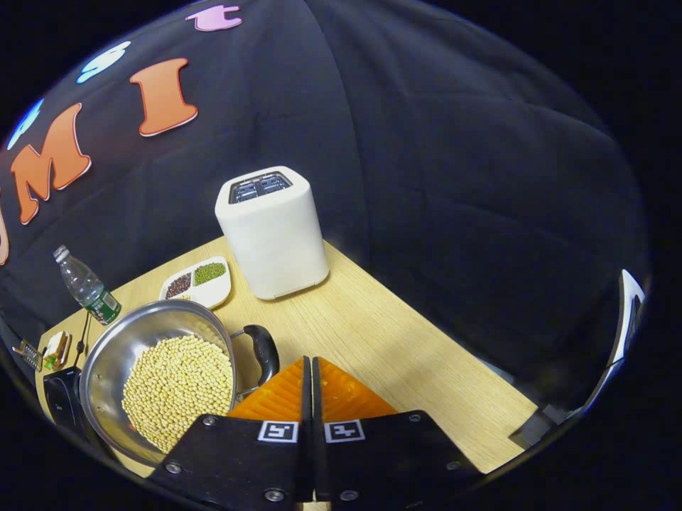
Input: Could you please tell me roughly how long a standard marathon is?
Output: A standard marathon is about 42.2 kilometres long.
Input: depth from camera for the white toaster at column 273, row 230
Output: ~0.253 m
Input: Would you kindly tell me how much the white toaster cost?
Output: I'm afraid the photo can't show what the toaster cost.
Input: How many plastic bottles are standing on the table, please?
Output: Just one bottle.
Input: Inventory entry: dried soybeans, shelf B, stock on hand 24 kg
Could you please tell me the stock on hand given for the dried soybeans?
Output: 24 kg
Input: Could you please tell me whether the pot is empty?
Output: No, the pot holds a lot of pale yellow beans.
